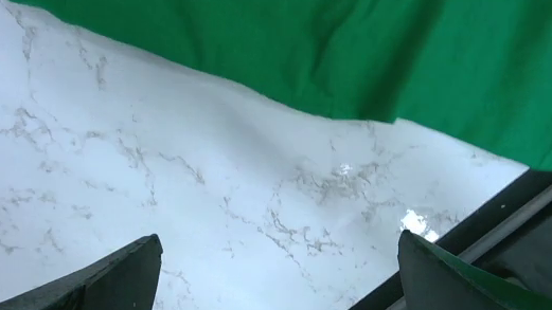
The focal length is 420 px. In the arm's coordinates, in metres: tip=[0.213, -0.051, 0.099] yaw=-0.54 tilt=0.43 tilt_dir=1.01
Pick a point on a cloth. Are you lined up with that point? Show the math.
Cloth: at (475, 37)
Where the gripper would land: (277, 153)
Gap right in the picture ≈ 0.098 m
Gap up in the picture ≈ 0.061 m
Picture right, in the arm's axes = (cos(yaw), sin(yaw)) = (cos(-0.54), sin(-0.54)) = (0.858, -0.514)
Picture up, in the arm's axes = (-sin(yaw), cos(yaw)) = (0.514, 0.858)
Move = gap right × picture right + gap up × picture up = 0.098 × (0.858, -0.514) + 0.061 × (0.514, 0.858) = (0.115, 0.002) m
Goal = tip + move = (0.213, -0.051) + (0.115, 0.002) = (0.328, -0.049) m
Distance to move = √(0.115² + 0.002²) = 0.115 m
Lined up (within 0.02 m)? 0.115 ≥ 0.02, so no
